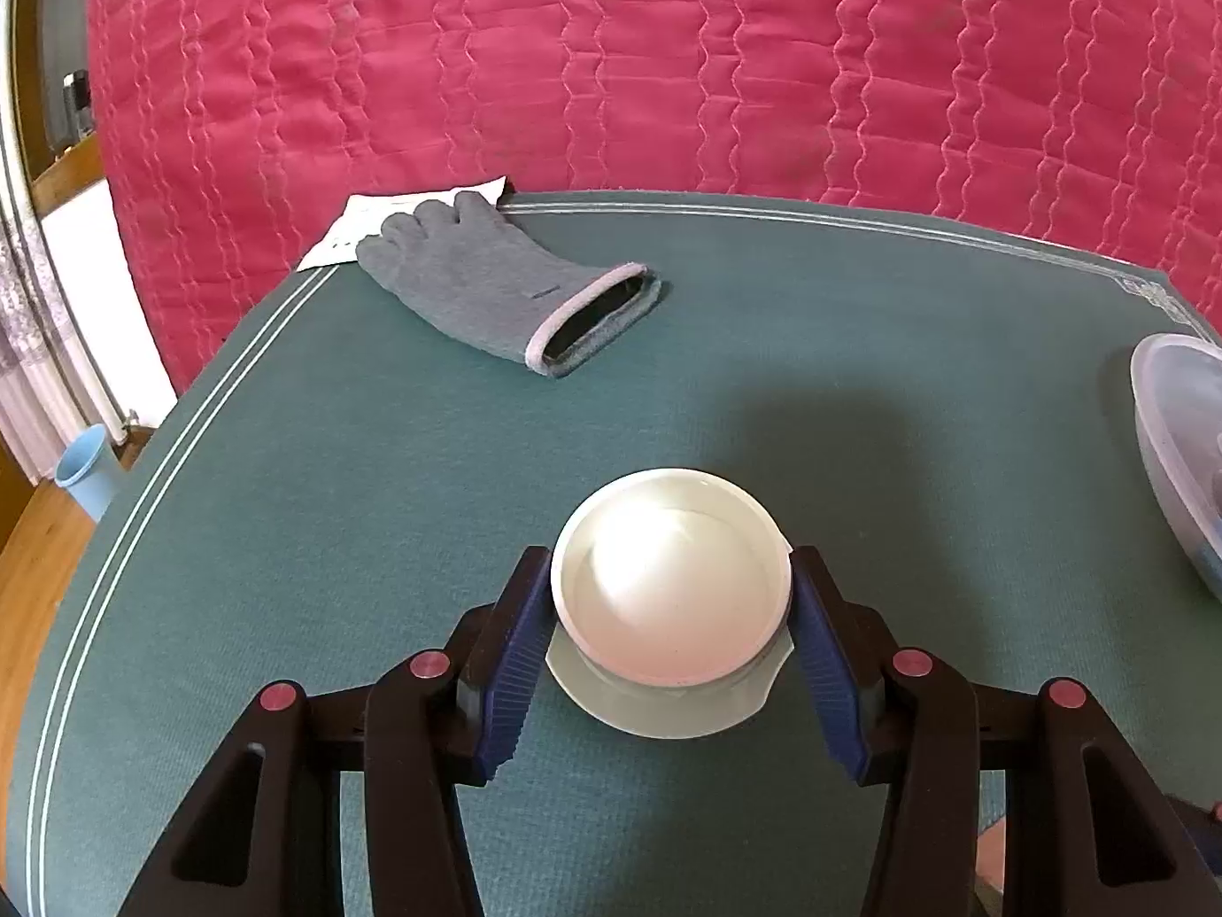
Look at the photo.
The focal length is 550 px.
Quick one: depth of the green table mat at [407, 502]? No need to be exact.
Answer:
Roughly 18 centimeters from the viewpoint.
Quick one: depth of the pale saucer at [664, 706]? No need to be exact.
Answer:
Roughly 10 centimeters from the viewpoint.
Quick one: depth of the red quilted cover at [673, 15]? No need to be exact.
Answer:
Roughly 31 centimeters from the viewpoint.
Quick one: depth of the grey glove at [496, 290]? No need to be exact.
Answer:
Roughly 26 centimeters from the viewpoint.
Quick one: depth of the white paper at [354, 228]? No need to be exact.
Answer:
Roughly 34 centimeters from the viewpoint.
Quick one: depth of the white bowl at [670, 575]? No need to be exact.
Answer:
Roughly 11 centimeters from the viewpoint.
